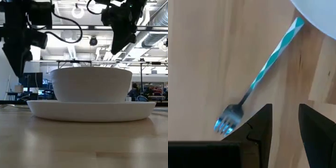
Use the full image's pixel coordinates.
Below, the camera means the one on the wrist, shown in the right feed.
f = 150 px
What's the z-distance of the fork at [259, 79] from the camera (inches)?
7.5

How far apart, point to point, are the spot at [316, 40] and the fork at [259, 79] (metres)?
0.088

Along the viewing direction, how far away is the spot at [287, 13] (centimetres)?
17.7

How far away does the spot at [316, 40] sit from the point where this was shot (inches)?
7.1

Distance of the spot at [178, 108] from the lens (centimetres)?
21.2

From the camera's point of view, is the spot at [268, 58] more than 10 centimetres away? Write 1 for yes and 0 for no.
1

